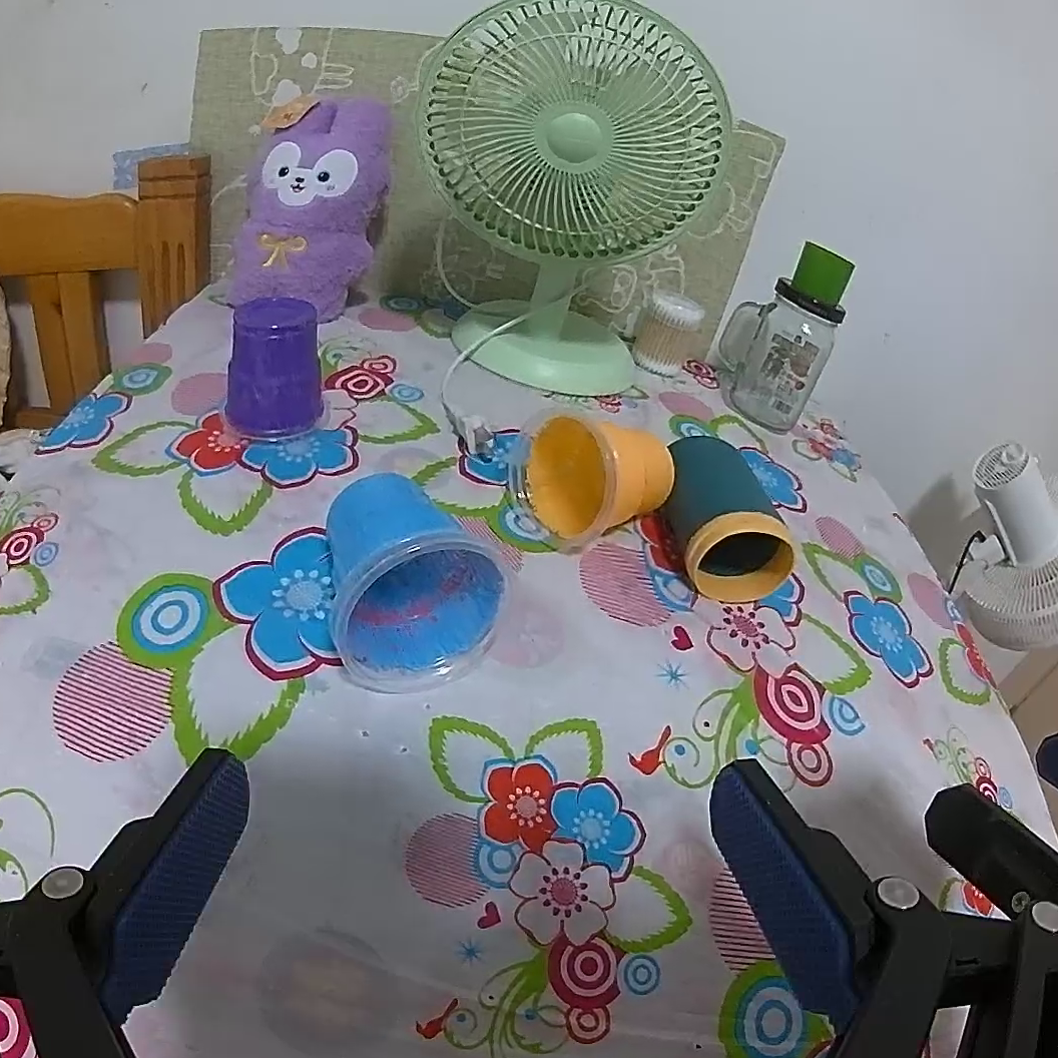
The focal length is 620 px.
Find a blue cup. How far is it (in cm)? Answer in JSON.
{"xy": [406, 588], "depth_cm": 29.8}
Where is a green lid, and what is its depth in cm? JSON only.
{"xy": [823, 276], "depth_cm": 44.3}
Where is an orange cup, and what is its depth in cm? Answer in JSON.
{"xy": [594, 485], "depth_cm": 34.9}
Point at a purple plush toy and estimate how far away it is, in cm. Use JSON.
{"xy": [309, 207], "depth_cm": 45.0}
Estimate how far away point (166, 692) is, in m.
0.238
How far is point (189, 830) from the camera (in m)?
0.088
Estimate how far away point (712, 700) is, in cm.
29.0
